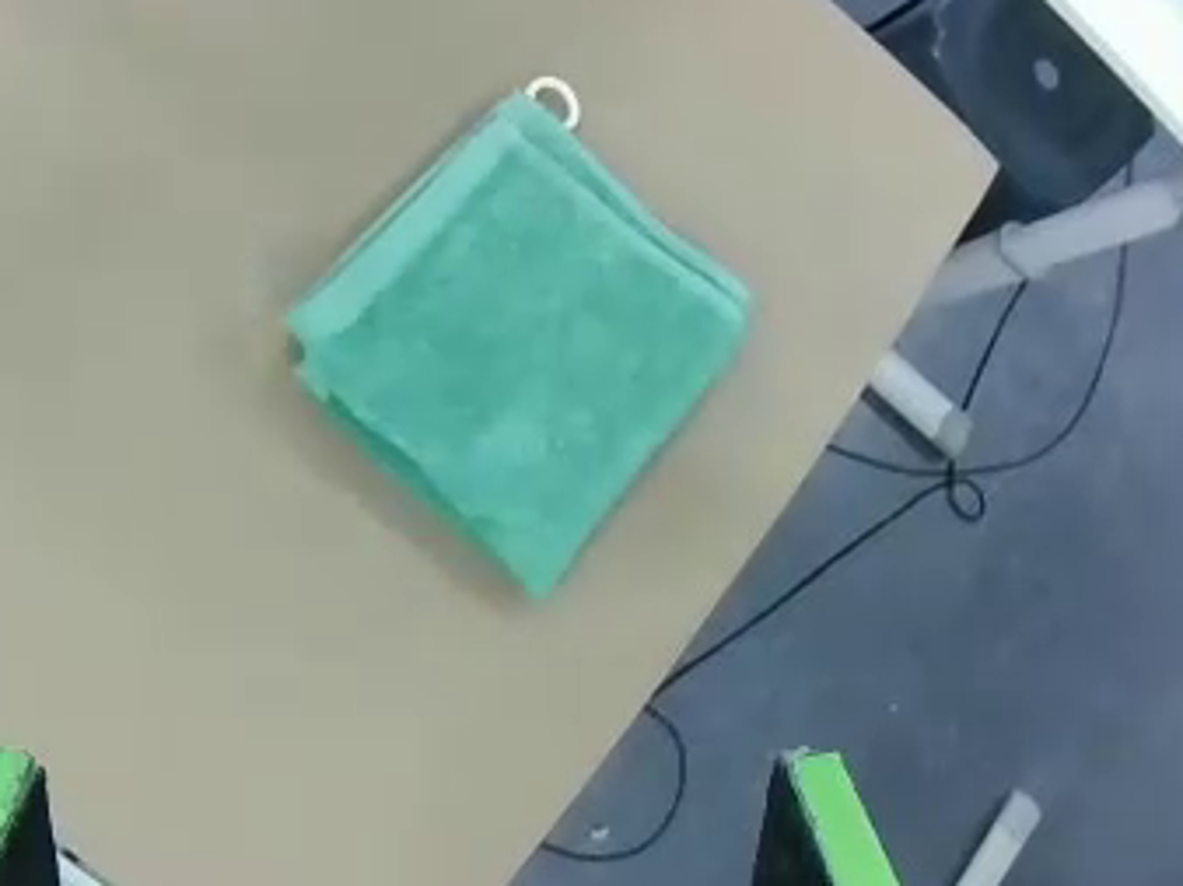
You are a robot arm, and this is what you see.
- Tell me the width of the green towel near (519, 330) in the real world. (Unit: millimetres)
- 168 millimetres.
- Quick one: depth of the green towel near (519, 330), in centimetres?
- 59 centimetres.
